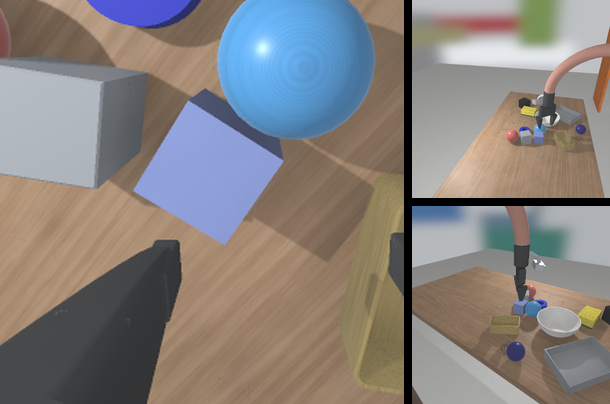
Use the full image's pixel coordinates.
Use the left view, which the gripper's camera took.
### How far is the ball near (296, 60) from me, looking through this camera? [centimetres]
11.7 centimetres.

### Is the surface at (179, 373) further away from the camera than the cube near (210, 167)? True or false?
True.

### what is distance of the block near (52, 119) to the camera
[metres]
0.149 metres.

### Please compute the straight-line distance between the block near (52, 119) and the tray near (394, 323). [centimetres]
21.9 centimetres.

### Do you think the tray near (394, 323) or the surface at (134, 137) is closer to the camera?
The surface at (134, 137).

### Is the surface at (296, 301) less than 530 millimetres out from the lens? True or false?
True.

